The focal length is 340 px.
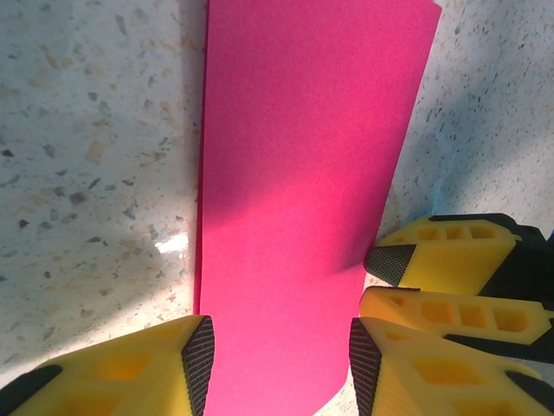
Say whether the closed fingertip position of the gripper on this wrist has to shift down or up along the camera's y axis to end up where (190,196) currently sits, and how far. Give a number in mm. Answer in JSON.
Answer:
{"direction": "up", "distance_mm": 37}

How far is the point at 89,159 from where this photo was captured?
0.076 meters

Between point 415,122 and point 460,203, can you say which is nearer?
point 415,122

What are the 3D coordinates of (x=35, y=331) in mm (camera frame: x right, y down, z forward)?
(-60, 31, 83)

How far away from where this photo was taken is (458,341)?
0.375 feet

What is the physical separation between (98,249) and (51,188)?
0.019 m

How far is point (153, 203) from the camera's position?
8.9 cm

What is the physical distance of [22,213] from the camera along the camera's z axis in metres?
0.072

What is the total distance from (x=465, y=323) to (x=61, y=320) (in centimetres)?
13.2

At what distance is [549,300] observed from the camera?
0.498ft

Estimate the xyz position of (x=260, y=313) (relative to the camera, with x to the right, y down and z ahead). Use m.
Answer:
(-0.006, 0.042, 0.133)

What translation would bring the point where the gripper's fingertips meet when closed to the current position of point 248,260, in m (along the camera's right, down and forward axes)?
(-0.011, -0.016, 0.025)

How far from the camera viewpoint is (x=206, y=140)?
0.300 ft

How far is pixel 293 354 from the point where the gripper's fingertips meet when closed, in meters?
0.077

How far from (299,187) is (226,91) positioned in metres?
0.045

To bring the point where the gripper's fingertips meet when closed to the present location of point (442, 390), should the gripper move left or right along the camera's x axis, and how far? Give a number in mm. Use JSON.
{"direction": "right", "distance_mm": 26}

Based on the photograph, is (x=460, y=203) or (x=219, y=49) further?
(x=460, y=203)

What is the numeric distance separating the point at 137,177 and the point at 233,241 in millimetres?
39

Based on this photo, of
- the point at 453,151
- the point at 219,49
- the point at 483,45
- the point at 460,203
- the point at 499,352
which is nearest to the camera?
the point at 219,49

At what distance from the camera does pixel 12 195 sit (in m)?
0.069

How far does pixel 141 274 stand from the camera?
95 mm

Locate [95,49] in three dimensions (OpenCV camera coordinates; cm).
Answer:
(-3.7, -3.2, 6.9)

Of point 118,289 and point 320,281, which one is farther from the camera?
point 320,281

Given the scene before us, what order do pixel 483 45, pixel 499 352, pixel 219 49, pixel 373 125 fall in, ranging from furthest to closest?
pixel 483 45 → pixel 373 125 → pixel 499 352 → pixel 219 49

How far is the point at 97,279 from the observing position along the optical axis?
3.45 inches

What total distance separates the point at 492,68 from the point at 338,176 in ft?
0.383
